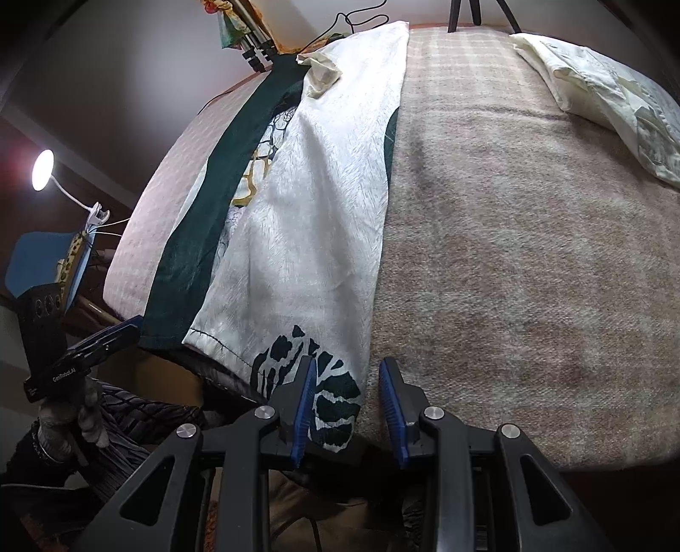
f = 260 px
- What's the camera's distance to the garment at pixel (315, 221)? Report lengths in centimetres. No need to be exact.
= 17
- Need depth of pixel (346, 139) from the camera. Report lengths in centimetres. No need to be exact.
= 19
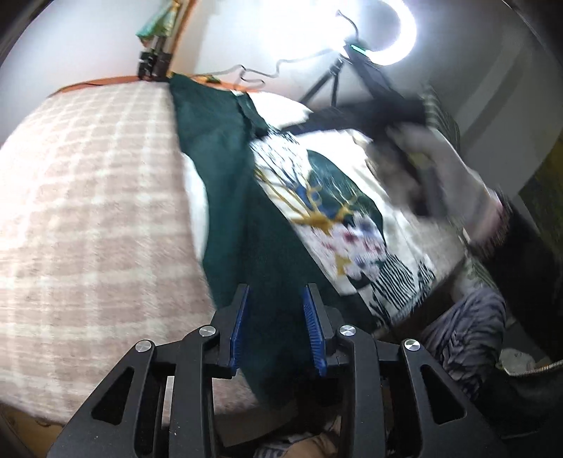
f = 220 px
- What's the camera's distance to the dark green garment at pixel (225, 197)? Report lengths in centimetres. No need to be exact.
= 20
- Need depth of pixel (353, 145) from the camera. Report lengths in centimetres. No need to be exact.
= 47
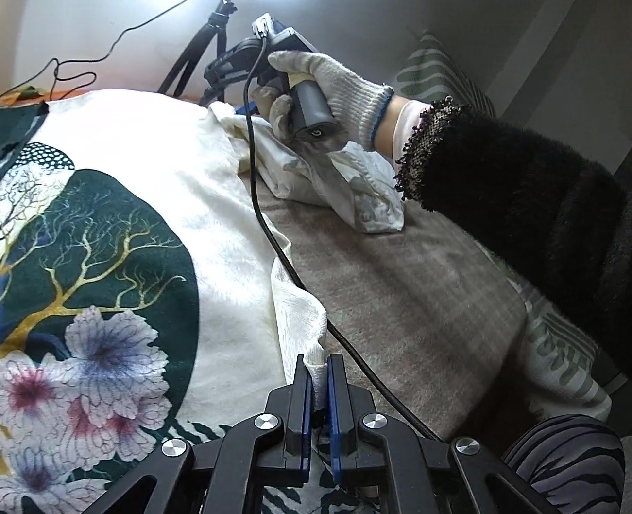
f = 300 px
- What's the camera's distance to the striped pillow at pixel (442, 75)? Report lengths in centimetres. No need to be exact.
= 58
- Need depth of pixel (128, 420) from the camera. Report lengths in centimetres. No need to be exact.
= 9
